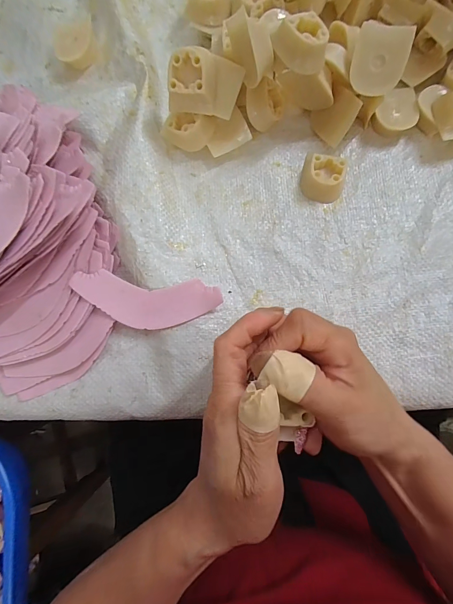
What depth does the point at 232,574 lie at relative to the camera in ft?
0.757

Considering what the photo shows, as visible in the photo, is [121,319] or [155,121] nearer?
[121,319]

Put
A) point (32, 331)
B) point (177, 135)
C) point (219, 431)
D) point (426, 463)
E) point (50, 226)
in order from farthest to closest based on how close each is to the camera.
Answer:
point (177, 135), point (32, 331), point (50, 226), point (426, 463), point (219, 431)

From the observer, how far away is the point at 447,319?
257 mm

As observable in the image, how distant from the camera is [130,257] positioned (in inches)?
10.32

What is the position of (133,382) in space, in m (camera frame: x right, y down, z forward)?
(-0.076, 0.066, 0.258)

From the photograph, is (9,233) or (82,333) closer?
(9,233)

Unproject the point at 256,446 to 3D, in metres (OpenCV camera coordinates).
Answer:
(0.014, 0.071, 0.153)

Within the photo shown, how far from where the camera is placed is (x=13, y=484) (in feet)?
1.105

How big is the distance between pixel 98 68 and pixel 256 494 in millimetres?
381

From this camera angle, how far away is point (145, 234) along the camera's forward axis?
0.261 metres

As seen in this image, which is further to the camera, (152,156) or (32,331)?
(152,156)

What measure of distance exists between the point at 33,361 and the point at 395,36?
376mm

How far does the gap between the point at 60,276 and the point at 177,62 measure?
0.618ft

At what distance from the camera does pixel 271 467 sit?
0.511 ft

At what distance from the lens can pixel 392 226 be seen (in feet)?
0.907

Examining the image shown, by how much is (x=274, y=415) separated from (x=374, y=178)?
0.240m

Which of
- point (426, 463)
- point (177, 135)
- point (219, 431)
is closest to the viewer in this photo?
point (219, 431)

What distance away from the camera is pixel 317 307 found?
0.264m

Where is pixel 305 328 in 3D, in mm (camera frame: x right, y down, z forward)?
(42, 14, 168)

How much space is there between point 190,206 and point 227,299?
92 millimetres

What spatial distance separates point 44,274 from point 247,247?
166 mm

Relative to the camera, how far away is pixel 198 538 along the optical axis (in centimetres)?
17.6
